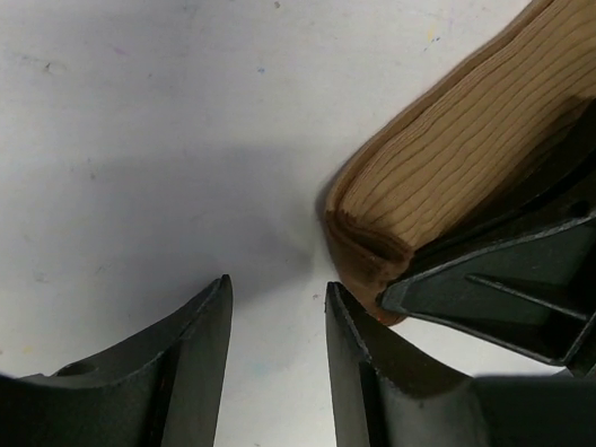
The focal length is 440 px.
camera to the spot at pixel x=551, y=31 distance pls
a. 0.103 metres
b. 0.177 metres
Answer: b. 0.177 metres
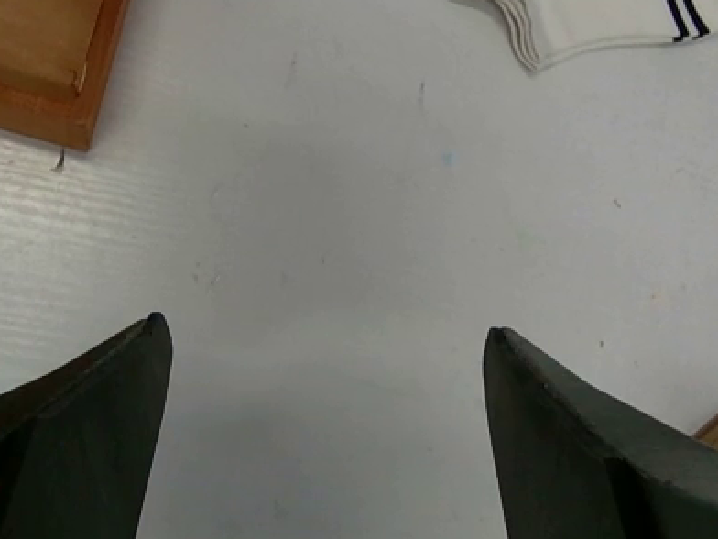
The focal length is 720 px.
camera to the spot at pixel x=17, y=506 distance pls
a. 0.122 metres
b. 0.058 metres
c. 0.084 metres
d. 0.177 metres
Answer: c. 0.084 metres
